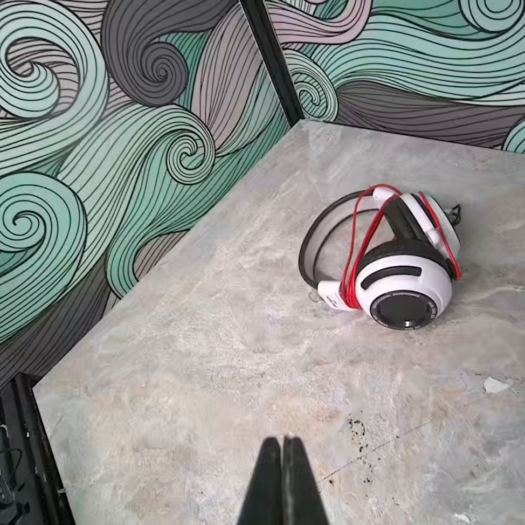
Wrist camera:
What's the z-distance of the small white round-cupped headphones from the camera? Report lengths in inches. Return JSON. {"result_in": 14.2}
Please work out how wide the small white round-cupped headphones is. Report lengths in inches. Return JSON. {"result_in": 5.3}
